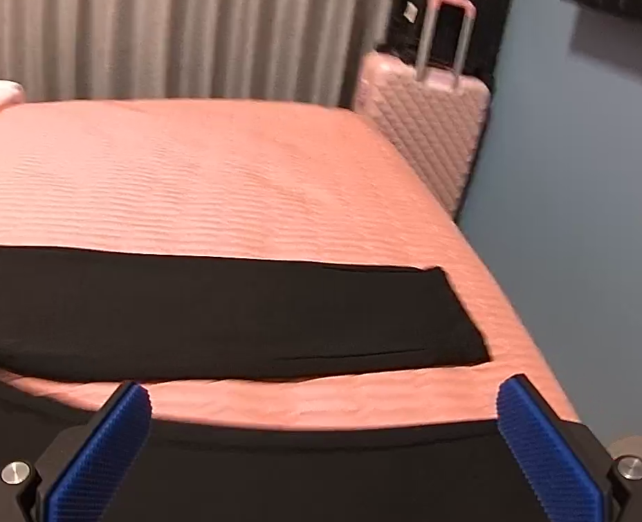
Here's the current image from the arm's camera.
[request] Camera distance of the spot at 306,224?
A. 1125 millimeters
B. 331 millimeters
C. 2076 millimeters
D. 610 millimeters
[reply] D
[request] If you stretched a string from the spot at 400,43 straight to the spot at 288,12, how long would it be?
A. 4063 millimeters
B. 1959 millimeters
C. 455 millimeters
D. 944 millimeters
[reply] C
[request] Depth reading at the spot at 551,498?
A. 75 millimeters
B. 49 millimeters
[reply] A
